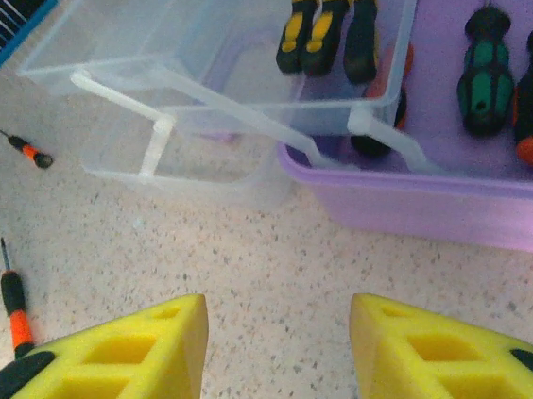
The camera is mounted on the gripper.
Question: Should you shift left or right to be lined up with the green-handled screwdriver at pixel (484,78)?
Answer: right

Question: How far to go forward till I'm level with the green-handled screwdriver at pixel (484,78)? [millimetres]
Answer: 147

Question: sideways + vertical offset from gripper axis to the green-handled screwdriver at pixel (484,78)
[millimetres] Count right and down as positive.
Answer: [120, -29]

